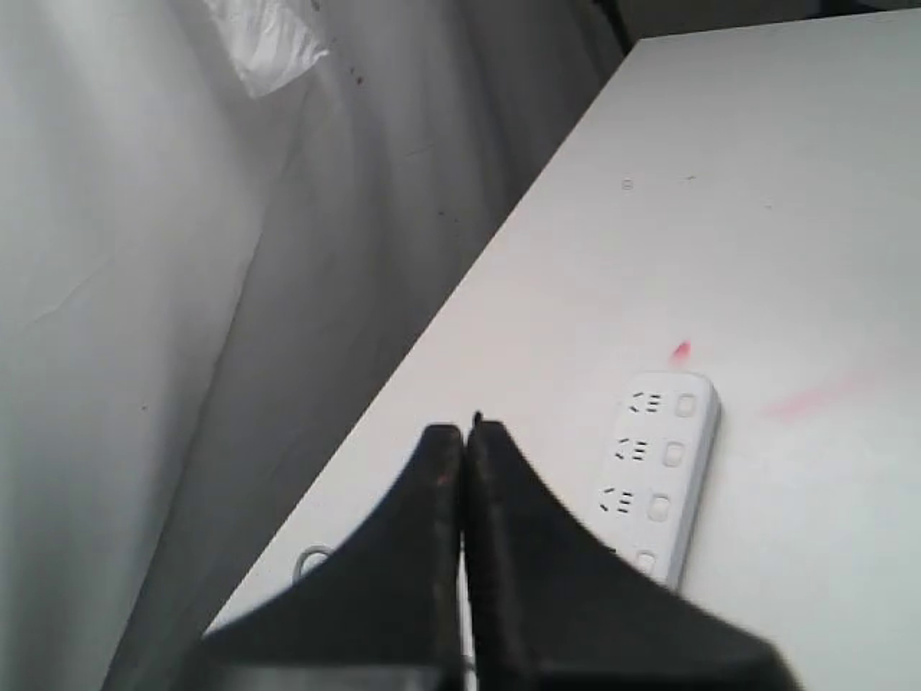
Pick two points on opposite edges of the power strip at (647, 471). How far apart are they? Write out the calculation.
Real size ≈ 7.3 cm
Edges: (604, 461), (703, 486)
Size in pixels = √((703 - 604)² + (486 - 461)²) = 102 px
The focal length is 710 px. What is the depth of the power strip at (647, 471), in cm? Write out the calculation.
Depth = focal length × real size / size in pixels = 710 × 7.3 / 102 = 50.8 cm
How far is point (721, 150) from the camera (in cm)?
77.2
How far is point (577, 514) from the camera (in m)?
0.565
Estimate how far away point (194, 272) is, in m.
0.929
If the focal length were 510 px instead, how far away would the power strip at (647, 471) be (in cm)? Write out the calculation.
Depth = focal length × real size / size in pixels = 510 × 7.3 / 102 = 36.5 cm
